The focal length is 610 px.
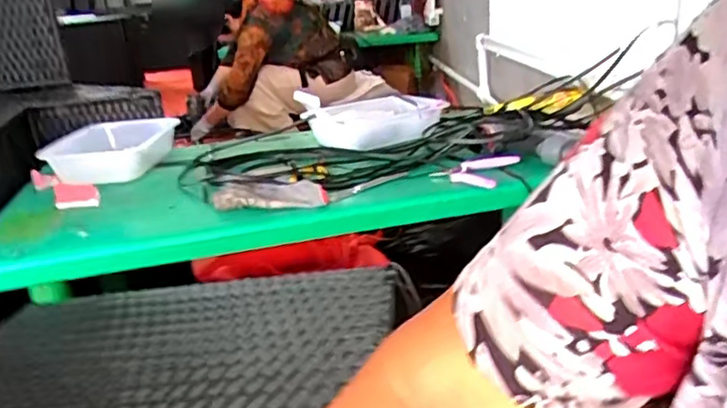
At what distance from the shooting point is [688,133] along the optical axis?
208 mm

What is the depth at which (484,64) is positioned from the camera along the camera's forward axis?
228.1cm

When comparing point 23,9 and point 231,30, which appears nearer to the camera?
point 23,9

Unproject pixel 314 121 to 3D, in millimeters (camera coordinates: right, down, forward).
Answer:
(-102, -172, 1279)

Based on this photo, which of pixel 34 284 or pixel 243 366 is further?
pixel 34 284

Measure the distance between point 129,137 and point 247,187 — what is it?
50.9 cm

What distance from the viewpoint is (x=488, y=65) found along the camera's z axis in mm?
2248

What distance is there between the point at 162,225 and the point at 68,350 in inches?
12.01

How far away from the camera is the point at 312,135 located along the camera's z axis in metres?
1.298

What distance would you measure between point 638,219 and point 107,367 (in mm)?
557

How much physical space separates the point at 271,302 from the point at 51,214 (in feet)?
1.762

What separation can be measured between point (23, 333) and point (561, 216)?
27.31 inches

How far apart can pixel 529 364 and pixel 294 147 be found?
1072 millimetres

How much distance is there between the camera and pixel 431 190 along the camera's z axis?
101.2 centimetres

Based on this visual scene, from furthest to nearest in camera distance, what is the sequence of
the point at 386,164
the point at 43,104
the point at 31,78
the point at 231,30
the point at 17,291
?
the point at 231,30 > the point at 31,78 > the point at 43,104 > the point at 386,164 > the point at 17,291

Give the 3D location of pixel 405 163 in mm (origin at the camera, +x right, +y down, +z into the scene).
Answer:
(78, -75, 1138)

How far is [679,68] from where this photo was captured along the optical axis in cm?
21.7

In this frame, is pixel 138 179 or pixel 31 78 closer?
pixel 138 179

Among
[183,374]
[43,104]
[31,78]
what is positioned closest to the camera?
[183,374]

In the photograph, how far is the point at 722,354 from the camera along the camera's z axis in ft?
0.763

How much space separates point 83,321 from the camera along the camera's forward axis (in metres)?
0.734

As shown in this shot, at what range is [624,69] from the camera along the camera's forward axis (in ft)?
3.830

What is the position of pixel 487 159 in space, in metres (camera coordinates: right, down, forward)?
(0.223, -0.081, 1.110)
